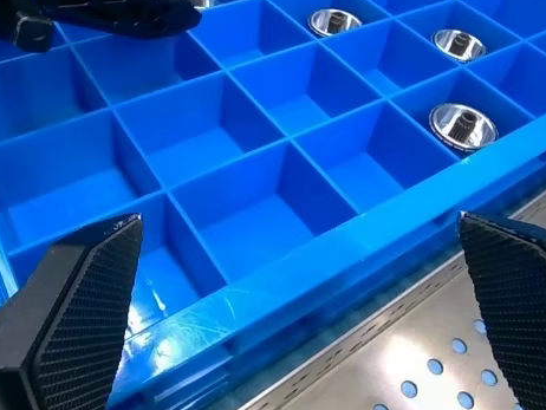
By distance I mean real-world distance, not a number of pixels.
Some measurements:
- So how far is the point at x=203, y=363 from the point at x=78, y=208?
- Around 11.3 centimeters
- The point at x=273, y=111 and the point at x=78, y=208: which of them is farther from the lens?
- The point at x=273, y=111
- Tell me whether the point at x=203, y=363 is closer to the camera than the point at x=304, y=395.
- Yes
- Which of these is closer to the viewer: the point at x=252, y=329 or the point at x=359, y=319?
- The point at x=252, y=329
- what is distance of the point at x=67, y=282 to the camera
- Around 7.0 centimeters
